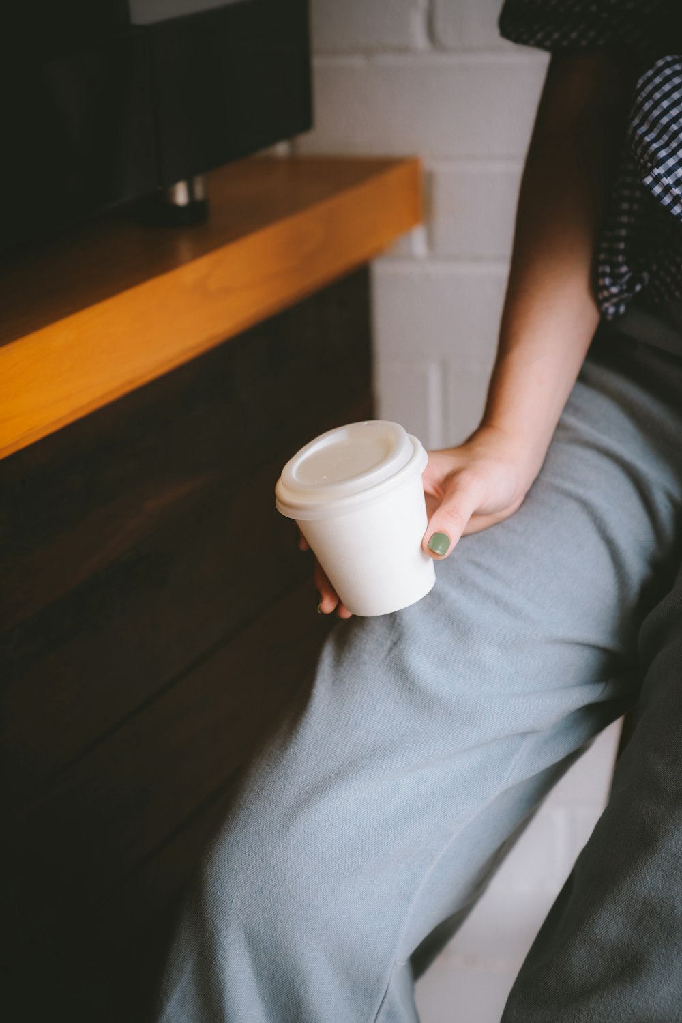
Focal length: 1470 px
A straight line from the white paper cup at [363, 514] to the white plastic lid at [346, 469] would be 3 centimeters long.
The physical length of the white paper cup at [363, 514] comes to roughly 10 centimeters.
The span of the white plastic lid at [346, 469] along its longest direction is 8 centimeters.
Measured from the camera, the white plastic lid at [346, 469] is 74 centimeters away.
